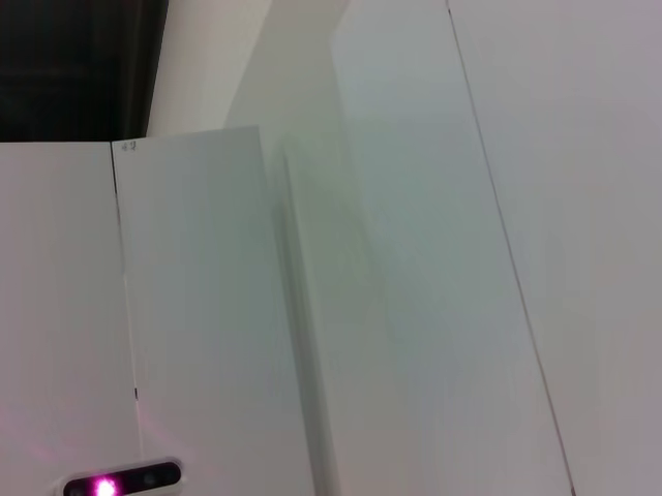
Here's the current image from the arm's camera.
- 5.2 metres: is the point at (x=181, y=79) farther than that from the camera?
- Nope
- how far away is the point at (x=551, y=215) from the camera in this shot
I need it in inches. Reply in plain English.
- Along the camera's viewing axis, the point at (x=551, y=215) is 27 inches out.
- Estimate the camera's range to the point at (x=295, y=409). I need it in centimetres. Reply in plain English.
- The camera is separated from the point at (x=295, y=409) by 139 centimetres.
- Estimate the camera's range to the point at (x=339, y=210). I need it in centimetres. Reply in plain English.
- The distance from the camera to the point at (x=339, y=210) is 123 centimetres.
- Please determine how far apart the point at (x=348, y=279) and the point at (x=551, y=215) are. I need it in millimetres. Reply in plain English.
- The point at (x=348, y=279) and the point at (x=551, y=215) sit about 581 millimetres from each other.
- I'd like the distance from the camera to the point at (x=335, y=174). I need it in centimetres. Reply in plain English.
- The distance from the camera to the point at (x=335, y=174) is 124 centimetres.
